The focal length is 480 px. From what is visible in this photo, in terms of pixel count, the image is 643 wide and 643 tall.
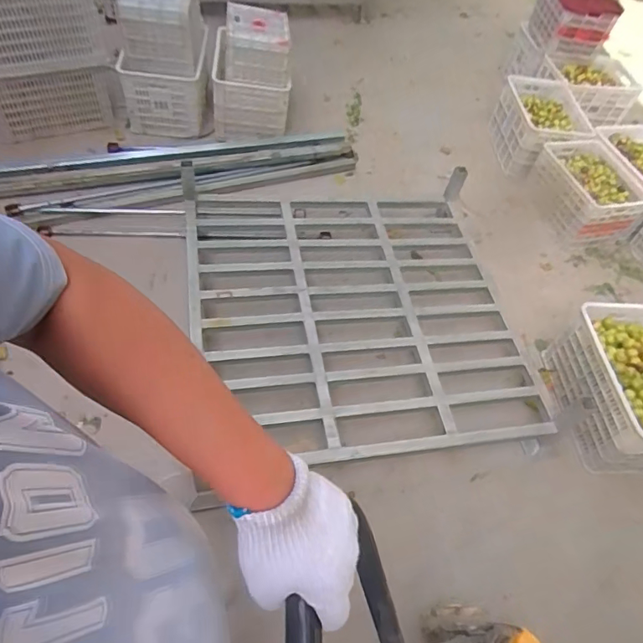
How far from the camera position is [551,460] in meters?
1.59

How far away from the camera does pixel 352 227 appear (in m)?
2.06

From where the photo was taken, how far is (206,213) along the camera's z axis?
77.09 inches

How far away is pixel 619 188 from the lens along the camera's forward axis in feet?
7.88

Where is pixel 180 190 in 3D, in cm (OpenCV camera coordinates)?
(-57.6, -53.4, 202.2)

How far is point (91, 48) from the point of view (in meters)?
1.94

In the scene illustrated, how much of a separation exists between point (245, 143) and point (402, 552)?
192.1 centimetres

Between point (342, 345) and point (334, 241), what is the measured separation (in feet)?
1.64

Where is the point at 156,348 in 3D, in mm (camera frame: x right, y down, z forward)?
(-123, 21, 365)

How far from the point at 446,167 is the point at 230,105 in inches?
46.59

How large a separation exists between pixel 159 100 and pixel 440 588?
2.17 metres

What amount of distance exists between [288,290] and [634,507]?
1388 millimetres

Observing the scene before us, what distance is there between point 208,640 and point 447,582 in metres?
1.24

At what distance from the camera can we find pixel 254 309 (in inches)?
66.96

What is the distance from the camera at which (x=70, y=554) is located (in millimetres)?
248

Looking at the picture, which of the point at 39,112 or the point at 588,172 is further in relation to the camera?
the point at 588,172

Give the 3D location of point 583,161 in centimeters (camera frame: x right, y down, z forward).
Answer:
(136.8, -83.3, 252.6)

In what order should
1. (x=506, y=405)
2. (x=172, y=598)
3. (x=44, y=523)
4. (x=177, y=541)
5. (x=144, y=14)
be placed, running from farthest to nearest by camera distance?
(x=144, y=14)
(x=506, y=405)
(x=177, y=541)
(x=172, y=598)
(x=44, y=523)

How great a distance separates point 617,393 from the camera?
5.110ft

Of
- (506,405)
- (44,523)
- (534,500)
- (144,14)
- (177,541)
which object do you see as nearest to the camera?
(44,523)

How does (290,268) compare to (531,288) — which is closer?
(290,268)

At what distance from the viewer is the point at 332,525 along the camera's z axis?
370mm

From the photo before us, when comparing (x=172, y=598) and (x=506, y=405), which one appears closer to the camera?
(x=172, y=598)
